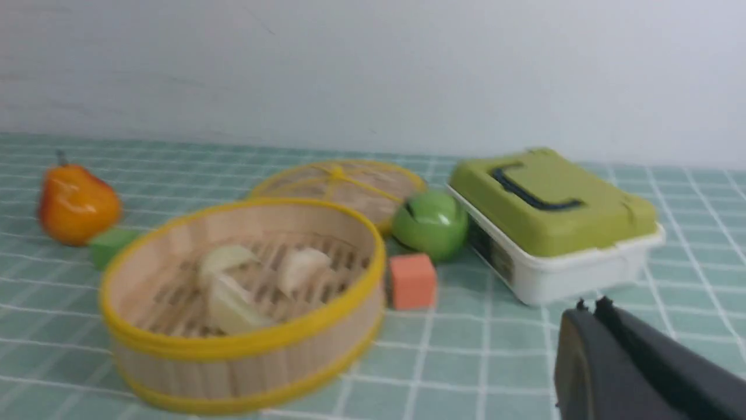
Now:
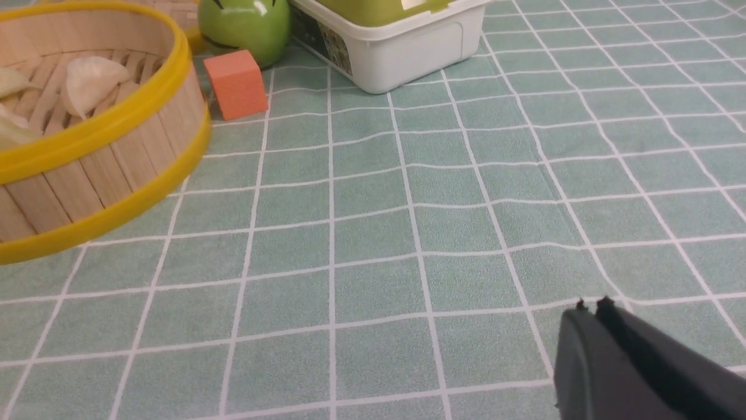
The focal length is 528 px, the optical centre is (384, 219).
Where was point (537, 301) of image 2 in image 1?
out of view
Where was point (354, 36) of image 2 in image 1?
[523, 262]
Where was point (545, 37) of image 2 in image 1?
[707, 273]
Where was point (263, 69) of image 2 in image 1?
[435, 267]
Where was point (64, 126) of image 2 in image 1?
[272, 301]
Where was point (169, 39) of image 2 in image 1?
[369, 242]
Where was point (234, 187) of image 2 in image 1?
[397, 380]
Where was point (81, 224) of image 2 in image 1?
[274, 394]
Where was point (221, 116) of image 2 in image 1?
[394, 307]
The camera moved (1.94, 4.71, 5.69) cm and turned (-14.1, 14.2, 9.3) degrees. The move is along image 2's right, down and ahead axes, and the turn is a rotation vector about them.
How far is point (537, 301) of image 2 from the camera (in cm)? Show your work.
Same point in image 1: out of view, so can't triangulate
Depth by eye ≈ 26.2 cm
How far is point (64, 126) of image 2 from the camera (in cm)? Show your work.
Same point in image 1: (272, 301)
Lens distortion: small
Without the rotation = (272, 301) rotated by (14.1, -14.2, -9.3) degrees = (132, 201)
Disparity in y = 201 - 126 = 75 px
Pixels from centre = 201 - 219 = -18 px
Depth = (focal length · move down - pixels from centre · move ahead) / disparity = (528 · 4.71 - (-18) · 5.69) / 75 = (2486.88 - (-102.42)) / 75 = 2589.3 / 75 = 34.5 cm
